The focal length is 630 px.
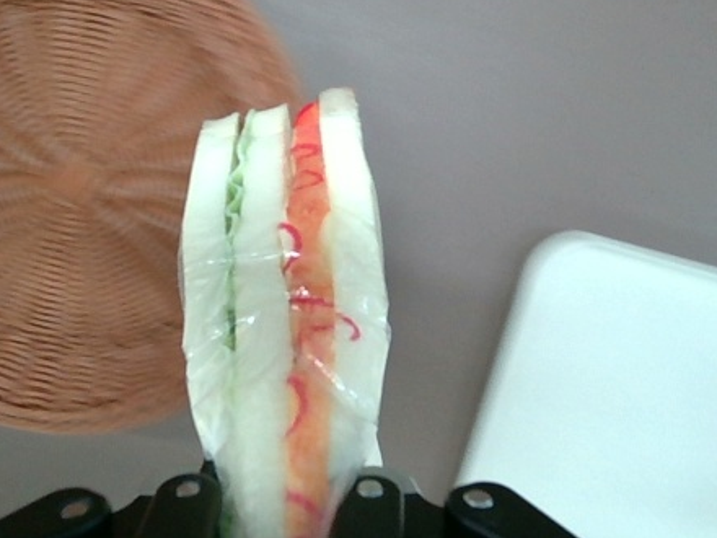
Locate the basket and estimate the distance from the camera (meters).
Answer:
(5,178), 0.376 meters

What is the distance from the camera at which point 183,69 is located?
36.9cm

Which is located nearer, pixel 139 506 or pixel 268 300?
pixel 139 506

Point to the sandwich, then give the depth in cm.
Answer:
(284,343), 13.7 cm

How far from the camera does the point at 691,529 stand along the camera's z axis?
1.546 feet

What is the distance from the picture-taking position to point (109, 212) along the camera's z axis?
38.3 cm

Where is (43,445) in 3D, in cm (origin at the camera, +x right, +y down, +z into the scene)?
(-21.5, 12.0, 42.6)

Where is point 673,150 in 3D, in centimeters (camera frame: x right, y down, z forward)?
(20.6, -7.8, 41.7)

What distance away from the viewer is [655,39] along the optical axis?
40.1 centimetres

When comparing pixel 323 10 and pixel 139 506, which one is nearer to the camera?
pixel 139 506

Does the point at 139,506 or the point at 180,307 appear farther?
the point at 180,307

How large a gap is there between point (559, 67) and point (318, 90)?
15.4 cm

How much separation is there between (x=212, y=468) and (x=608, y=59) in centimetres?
37.4

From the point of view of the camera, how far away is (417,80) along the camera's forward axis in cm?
39.5

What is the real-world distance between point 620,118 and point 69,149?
34.8cm

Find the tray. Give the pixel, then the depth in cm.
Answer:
(672,424), 45.4 cm

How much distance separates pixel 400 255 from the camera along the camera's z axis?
41.7 centimetres

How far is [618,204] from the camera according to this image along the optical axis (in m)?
0.42

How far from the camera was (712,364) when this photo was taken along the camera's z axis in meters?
0.45
